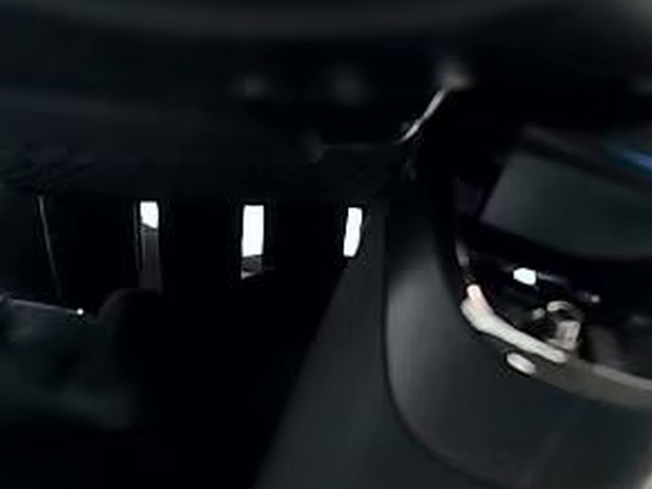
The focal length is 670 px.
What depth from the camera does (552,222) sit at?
6.3cm

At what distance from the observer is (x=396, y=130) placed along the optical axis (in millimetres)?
66

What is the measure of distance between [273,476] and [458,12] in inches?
2.01

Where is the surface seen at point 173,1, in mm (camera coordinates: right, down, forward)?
(-11, -18, 52)

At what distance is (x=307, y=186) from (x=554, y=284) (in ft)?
0.09

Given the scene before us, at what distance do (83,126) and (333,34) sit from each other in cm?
2.4

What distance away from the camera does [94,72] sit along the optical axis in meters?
0.06

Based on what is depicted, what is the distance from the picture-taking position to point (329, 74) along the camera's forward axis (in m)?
0.06

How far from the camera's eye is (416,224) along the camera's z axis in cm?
6.3

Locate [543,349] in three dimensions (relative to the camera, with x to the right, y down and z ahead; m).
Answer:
(0.018, 0.009, 0.057)

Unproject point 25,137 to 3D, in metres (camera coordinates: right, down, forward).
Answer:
(-0.028, -0.010, 0.064)

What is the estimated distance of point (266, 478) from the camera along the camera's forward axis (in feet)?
0.25

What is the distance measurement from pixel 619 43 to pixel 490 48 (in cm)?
1.0

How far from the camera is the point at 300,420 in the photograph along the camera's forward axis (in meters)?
0.07

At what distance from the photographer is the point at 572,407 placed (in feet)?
0.18

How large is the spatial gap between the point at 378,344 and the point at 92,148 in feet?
0.11

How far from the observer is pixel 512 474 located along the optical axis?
0.06m
